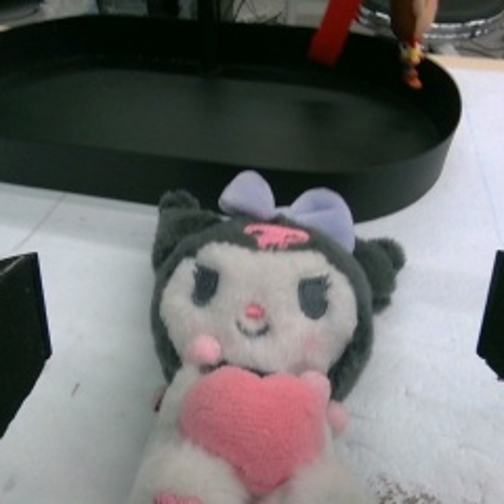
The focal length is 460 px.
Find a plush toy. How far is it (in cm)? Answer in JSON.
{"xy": [274, 286], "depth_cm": 11.4}
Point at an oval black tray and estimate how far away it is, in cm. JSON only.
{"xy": [101, 106], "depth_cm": 28.7}
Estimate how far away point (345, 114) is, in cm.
26.9
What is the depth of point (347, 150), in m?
0.244
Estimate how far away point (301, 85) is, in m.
0.296
